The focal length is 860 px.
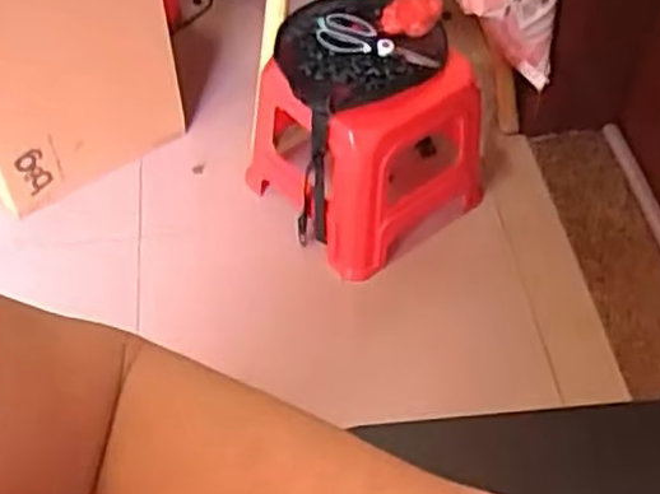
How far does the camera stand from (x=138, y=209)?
1.506 metres

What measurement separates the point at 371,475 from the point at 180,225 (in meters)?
1.225

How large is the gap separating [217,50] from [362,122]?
2.354 ft

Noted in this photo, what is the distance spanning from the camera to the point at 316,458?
0.993 ft

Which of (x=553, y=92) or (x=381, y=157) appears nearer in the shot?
(x=381, y=157)

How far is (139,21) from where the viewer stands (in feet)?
4.616

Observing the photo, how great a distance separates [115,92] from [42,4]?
19.2 cm

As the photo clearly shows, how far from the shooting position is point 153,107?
153.3cm

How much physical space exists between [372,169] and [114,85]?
0.538 meters

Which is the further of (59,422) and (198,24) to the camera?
(198,24)

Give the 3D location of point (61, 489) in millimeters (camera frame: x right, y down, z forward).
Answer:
(-100, 91, 324)

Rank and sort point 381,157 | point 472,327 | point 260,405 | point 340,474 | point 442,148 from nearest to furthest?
point 340,474, point 260,405, point 381,157, point 472,327, point 442,148

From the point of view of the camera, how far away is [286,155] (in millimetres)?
1513

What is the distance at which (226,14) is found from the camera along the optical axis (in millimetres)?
1857

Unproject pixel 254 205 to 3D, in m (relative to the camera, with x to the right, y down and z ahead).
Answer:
(-0.130, -0.071, 1.478)

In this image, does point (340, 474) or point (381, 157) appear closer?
point (340, 474)

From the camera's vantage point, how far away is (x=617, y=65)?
1.549 m

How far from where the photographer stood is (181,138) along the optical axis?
1575mm

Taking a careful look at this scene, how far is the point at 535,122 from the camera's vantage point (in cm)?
164.3

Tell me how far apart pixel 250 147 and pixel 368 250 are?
12.40 inches

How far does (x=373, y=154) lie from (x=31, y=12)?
0.629m

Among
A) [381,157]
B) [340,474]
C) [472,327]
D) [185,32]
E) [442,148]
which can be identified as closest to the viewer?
[340,474]

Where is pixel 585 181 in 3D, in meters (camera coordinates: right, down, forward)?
(0.447, -0.115, 1.496)
